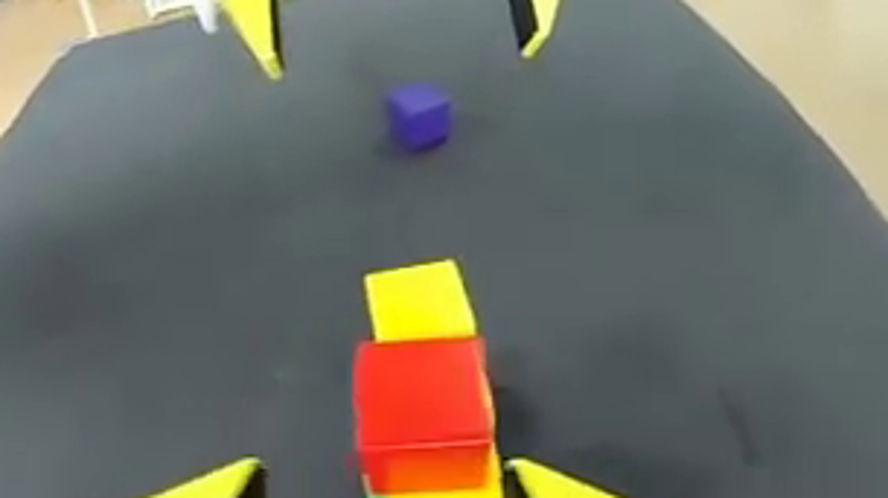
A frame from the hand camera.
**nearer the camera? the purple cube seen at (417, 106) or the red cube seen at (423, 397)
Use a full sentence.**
From the camera's viewpoint, the closer of the purple cube seen at (417, 106) and the red cube seen at (423, 397) is the red cube.

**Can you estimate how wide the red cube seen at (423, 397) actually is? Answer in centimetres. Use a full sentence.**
To fit around the red cube seen at (423, 397), the fingers should spread 3.1 centimeters.

